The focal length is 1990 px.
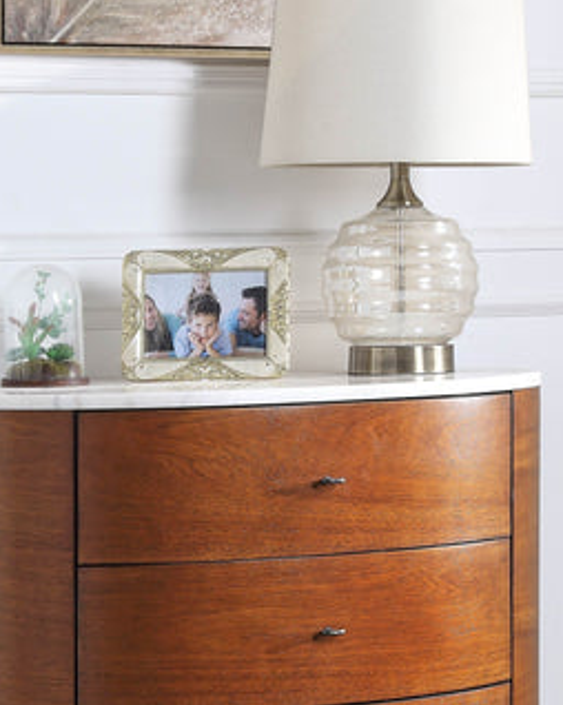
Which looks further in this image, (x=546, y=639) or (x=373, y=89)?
(x=546, y=639)

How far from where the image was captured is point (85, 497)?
2.48 meters

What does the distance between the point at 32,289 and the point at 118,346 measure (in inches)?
8.2

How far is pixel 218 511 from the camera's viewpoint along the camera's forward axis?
2.51 m

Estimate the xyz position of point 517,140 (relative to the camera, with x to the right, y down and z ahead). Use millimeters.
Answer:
(329, -294, 2799)

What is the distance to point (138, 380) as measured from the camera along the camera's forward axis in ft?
9.02

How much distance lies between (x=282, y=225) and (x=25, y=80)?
0.46 metres

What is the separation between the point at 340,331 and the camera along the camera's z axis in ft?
9.44

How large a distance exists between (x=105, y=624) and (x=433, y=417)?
0.52 m

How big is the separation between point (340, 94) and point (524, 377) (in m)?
0.47

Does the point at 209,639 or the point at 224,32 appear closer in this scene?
the point at 209,639

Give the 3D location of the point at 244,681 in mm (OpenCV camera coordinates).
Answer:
(-47, 419, 2522)

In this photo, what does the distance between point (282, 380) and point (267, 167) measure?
0.35 m

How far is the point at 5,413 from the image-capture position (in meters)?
2.50

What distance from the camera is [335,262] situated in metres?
2.87

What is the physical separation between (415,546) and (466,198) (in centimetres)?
74

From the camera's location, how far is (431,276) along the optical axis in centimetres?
286

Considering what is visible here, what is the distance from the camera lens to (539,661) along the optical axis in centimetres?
320

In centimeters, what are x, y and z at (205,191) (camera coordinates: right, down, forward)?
(-11, -24, 298)

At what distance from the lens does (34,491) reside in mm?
2496

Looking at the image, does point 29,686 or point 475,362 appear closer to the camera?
point 29,686
